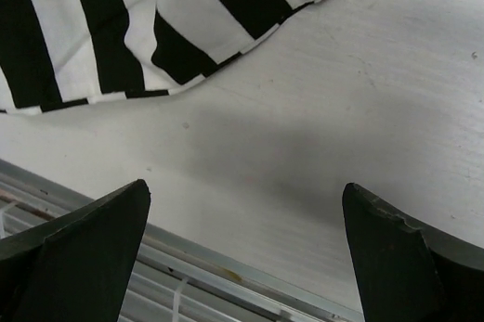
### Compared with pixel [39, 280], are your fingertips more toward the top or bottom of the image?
Top.

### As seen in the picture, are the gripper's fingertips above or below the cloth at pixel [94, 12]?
Below.

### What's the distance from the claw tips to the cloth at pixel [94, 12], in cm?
9.8 cm.

